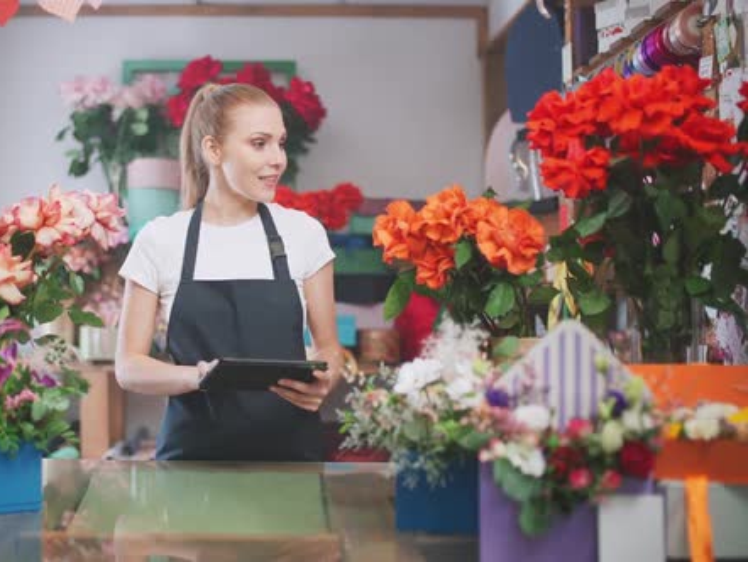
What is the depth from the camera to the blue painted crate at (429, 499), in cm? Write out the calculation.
Opposite edges: (394, 495), (478, 495)
Physical size across the line of sight ≈ 9.6 cm
Size in pixels = 478 - 394 = 84 px
Focal length ≈ 1120 px
Distance from the camera = focal length × physical size / size in pixels = 1120 × 9.6 / 84 = 128.0 cm
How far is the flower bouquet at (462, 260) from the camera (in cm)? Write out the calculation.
Opposite edges: (373, 244), (546, 244)
Physical size across the line of sight ≈ 25.4 cm
Size in pixels = 546 - 373 = 173 px
Distance from the camera = focal length × physical size / size in pixels = 1120 × 25.4 / 173 = 164.4 cm
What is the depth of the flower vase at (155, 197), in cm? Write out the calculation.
Opposite edges: (134, 159), (134, 237)
Physical size across the line of sight ≈ 35.9 cm
Size in pixels = 237 - 159 = 78 px
Distance from the camera = focal length × physical size / size in pixels = 1120 × 35.9 / 78 = 515.5 cm
